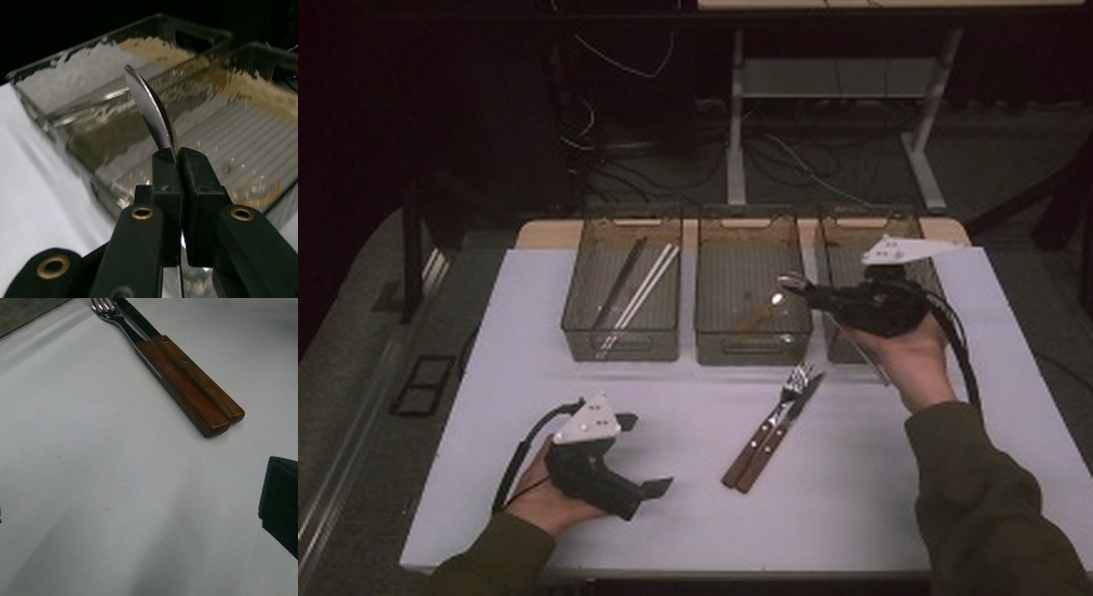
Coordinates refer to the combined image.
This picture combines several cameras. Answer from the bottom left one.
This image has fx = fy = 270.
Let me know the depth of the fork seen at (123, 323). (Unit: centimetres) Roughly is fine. 24 cm.
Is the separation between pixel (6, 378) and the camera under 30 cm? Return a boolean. True
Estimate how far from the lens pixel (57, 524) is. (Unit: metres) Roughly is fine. 0.12 m.
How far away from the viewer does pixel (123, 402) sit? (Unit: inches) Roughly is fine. 7 in.
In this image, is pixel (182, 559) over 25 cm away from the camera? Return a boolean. False
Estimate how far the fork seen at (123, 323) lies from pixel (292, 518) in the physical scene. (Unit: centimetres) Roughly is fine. 22 cm.
